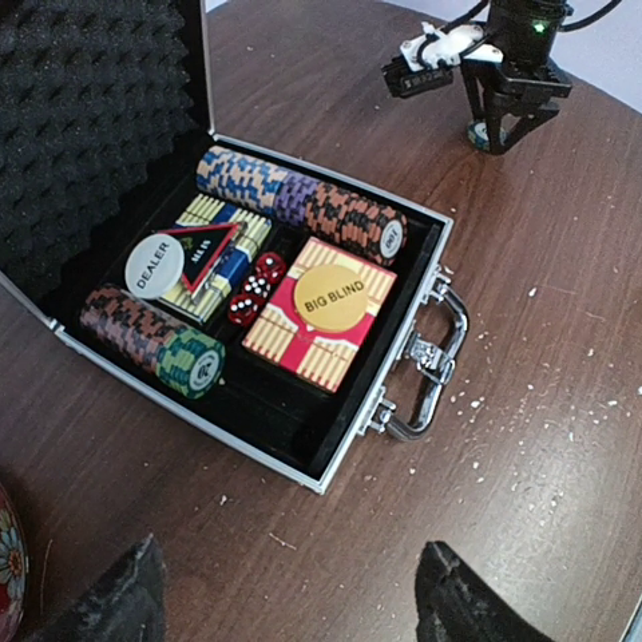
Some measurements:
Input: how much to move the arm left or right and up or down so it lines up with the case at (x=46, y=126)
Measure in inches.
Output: left 5 inches, up 4 inches
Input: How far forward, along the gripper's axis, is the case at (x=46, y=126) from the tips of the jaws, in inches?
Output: 7 inches
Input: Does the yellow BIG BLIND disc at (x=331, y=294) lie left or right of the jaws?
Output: right
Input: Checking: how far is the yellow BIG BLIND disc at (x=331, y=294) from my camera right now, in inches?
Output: 11 inches
